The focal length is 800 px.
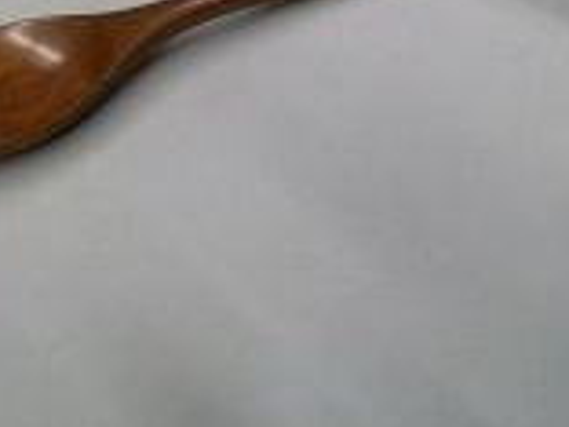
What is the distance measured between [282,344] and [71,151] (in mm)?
71

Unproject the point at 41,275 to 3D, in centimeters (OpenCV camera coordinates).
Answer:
(-5.0, 1.2, 16.5)

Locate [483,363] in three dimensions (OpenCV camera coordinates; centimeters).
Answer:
(3.4, 2.6, 14.2)

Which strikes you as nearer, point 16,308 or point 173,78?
point 16,308

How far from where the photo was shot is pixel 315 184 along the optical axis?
6.65 inches

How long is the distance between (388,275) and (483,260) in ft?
0.059

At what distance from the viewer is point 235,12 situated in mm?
203

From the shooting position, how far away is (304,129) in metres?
0.177

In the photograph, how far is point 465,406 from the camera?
0.138 meters

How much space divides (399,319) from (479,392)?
0.062 ft

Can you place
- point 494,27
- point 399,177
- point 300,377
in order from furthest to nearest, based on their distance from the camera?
point 494,27 > point 399,177 > point 300,377

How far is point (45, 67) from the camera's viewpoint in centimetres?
18.5

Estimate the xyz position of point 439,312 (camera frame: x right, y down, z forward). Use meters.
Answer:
(0.028, 0.018, 0.149)

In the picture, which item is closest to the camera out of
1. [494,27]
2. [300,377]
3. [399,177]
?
[300,377]

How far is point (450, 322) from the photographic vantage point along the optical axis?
147 millimetres

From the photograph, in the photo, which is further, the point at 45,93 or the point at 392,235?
the point at 45,93

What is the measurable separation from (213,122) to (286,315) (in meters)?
0.053

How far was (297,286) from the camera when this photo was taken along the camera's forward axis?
0.510ft

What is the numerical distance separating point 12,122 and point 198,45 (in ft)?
0.163

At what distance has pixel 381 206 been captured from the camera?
16.3cm

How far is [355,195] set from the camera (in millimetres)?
166

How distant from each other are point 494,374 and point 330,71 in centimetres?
8.1

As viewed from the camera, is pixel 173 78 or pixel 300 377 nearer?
pixel 300 377
